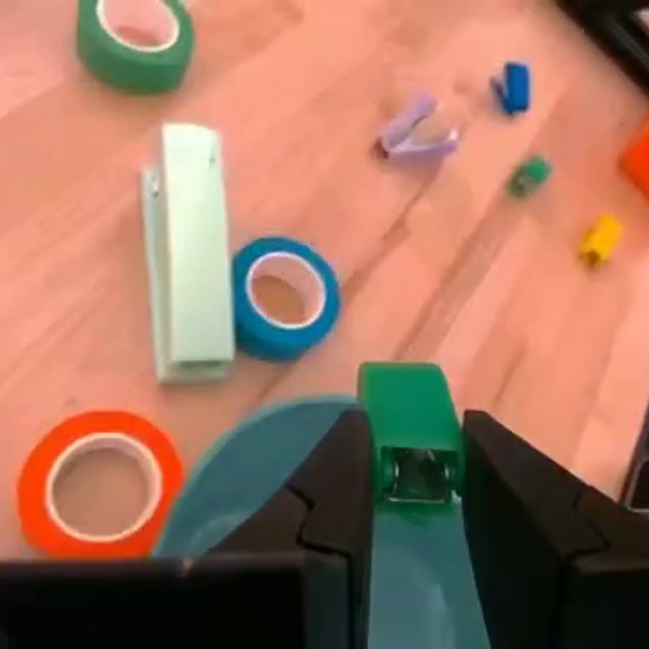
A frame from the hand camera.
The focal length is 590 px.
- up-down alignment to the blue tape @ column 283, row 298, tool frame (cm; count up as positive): -4
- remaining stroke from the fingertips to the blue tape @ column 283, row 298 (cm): 21
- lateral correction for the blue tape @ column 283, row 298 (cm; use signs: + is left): 5
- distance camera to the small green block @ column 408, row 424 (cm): 10
